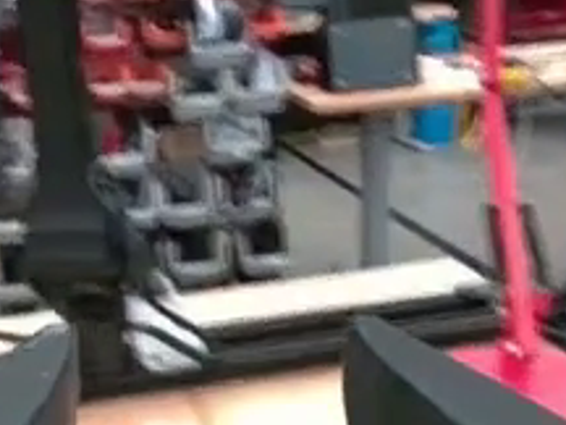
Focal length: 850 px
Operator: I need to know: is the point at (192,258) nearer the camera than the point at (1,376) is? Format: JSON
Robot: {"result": false}
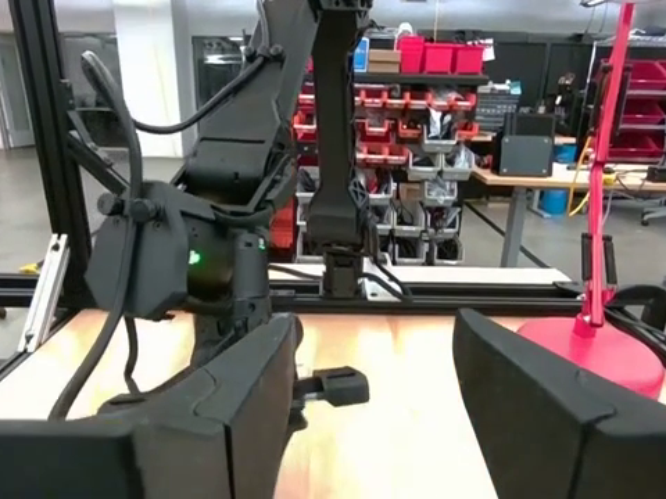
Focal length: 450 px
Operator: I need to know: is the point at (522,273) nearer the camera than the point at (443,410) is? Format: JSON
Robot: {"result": false}
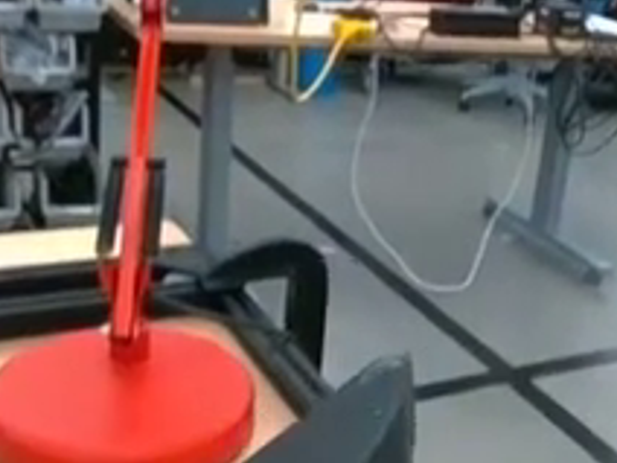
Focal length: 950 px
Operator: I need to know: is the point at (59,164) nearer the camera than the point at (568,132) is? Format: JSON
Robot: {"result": true}
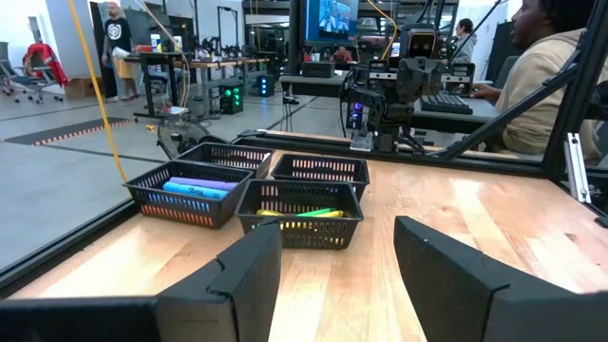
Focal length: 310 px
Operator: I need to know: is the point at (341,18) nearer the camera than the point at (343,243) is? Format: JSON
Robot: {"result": false}
